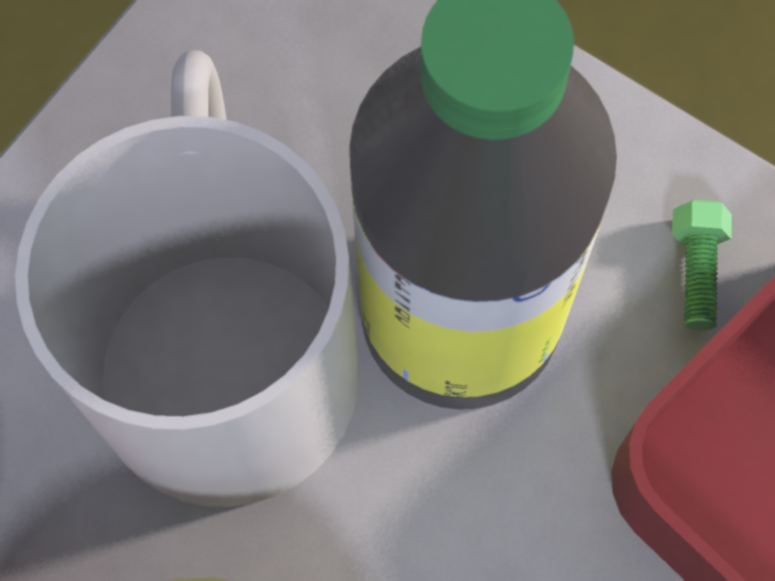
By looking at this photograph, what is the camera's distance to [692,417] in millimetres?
428

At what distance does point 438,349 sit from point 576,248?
2.49 inches

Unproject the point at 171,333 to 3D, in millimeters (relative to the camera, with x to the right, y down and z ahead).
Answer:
(-65, 13, 436)

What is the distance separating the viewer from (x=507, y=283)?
1.068 ft

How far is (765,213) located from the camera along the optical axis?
452mm

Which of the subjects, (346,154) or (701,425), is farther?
(346,154)

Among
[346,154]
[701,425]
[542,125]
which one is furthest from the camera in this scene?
[346,154]

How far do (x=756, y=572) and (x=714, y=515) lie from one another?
2.0 centimetres

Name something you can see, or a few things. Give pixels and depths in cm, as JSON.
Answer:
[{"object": "mug", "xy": [196, 300], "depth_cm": 44.0}, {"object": "bolt", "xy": [700, 257], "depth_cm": 43.5}]

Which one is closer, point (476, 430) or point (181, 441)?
point (181, 441)

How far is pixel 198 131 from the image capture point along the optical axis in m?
0.359

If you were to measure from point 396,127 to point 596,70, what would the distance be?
0.175m

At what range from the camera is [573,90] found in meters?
0.311

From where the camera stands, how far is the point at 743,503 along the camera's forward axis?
0.419 meters

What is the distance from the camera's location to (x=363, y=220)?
334mm

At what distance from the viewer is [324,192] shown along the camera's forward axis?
1.152ft

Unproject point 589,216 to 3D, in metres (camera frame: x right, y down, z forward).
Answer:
(0.045, -0.017, 0.322)
